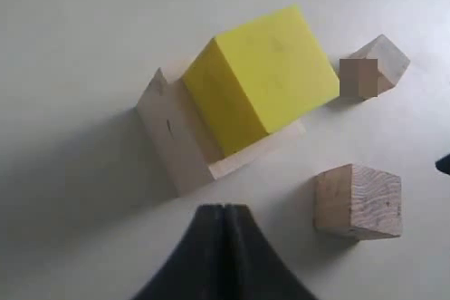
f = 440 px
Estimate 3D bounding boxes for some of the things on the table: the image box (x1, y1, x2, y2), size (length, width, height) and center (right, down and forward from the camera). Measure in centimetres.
- wooden block: [313, 164, 402, 239], [5.2, 5.1, 4.9], [10.7, 4.6, 37.7] cm

